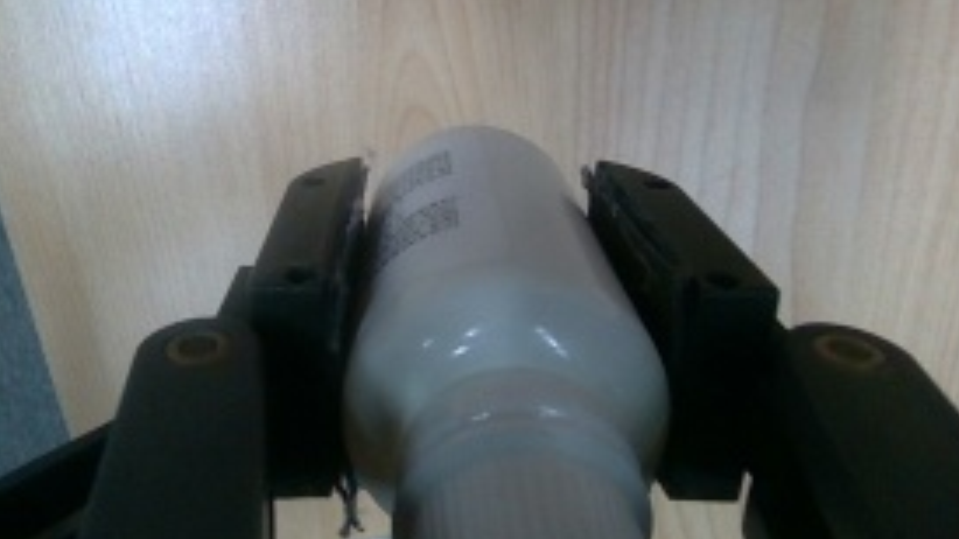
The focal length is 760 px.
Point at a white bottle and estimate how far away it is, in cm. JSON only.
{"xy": [509, 400], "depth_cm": 6.6}
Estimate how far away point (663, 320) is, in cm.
7.7
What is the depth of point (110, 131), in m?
0.215
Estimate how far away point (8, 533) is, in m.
0.064
